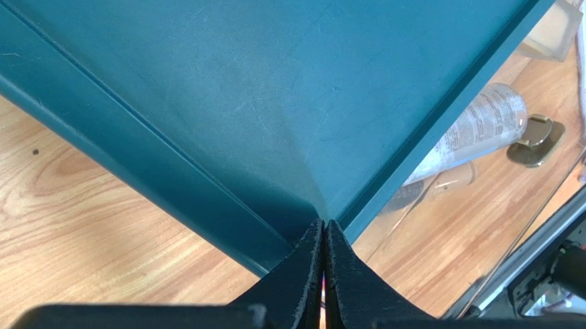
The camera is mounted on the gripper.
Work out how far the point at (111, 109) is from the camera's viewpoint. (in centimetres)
10.6 centimetres
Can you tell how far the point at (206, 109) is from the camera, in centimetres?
12.0 centimetres
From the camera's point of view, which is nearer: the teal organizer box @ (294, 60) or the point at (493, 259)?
the teal organizer box @ (294, 60)
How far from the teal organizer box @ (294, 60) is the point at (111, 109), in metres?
0.052 metres
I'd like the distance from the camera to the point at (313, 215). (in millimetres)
146 millimetres
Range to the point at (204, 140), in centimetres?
12.1 centimetres
